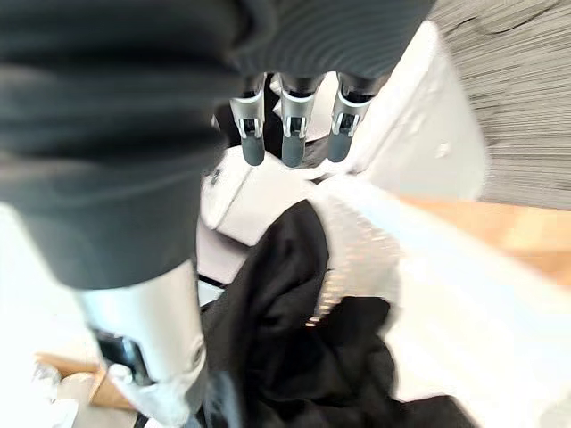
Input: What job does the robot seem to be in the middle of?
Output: Handling or picking up dark fabric
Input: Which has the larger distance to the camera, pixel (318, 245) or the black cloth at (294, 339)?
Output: Pixel (318, 245)
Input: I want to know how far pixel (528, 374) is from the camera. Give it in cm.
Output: About 12.1 cm
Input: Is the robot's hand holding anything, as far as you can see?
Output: Nothing clearly visible in its grip
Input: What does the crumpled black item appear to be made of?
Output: It appears to be made of soft fabric.
